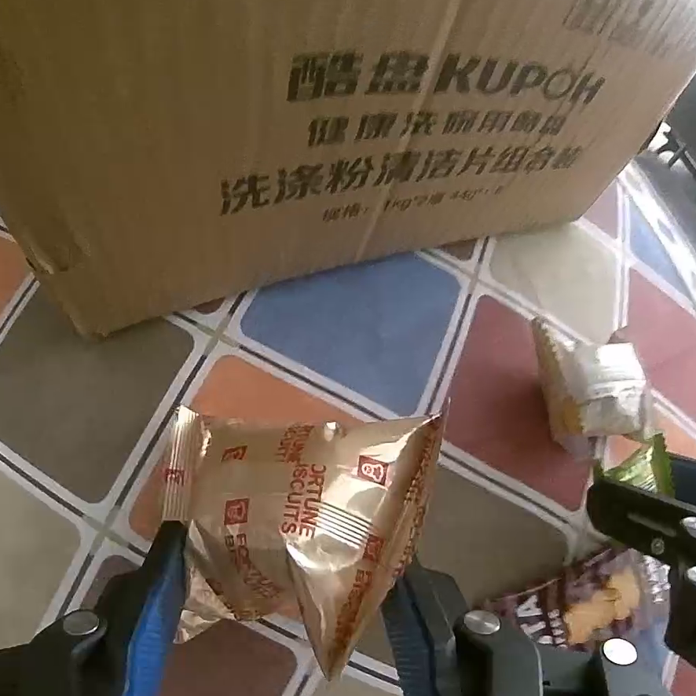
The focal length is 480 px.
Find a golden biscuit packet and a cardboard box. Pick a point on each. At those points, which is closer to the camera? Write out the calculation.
Golden biscuit packet: pixel (305, 518), depth: about 10.0 cm
Cardboard box: pixel (199, 89), depth: about 7.8 cm
Comparison: 7.8 < 10.0
Closer to the camera: cardboard box
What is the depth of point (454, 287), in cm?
17.8
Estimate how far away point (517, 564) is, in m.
0.147
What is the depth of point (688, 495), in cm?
12.6
